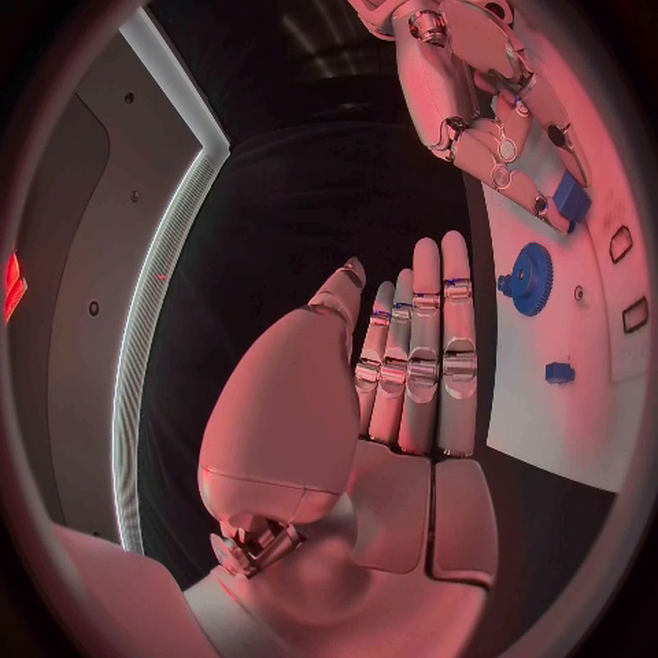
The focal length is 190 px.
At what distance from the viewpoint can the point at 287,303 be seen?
24.22 inches

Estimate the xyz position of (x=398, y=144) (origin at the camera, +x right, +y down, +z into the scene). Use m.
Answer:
(0.274, -0.628, 0.607)

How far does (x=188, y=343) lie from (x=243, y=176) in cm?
75.7

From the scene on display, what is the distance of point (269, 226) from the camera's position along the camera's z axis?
0.69 metres

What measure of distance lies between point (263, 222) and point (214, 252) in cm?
29.4

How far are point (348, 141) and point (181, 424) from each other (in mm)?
1273

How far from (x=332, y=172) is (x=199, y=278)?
28.85 inches

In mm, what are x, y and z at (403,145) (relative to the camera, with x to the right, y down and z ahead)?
(295, -619, 600)

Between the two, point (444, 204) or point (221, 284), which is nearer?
point (444, 204)

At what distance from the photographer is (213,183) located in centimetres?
93.9

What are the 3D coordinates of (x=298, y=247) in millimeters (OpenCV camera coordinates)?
(-124, -241, 639)

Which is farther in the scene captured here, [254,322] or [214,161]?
[214,161]

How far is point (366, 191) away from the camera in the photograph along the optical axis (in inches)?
23.79

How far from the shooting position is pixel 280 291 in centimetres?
62.9

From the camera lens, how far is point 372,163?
61.9 centimetres

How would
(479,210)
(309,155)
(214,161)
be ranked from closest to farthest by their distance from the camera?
(479,210)
(309,155)
(214,161)

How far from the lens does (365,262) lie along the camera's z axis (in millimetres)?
568

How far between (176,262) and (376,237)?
1.16 meters

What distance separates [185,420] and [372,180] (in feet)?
3.67

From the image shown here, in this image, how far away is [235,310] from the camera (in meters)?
0.67

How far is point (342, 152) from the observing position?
26.21 inches

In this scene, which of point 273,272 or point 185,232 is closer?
point 273,272

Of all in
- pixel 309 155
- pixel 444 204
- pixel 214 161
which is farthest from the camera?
pixel 214 161
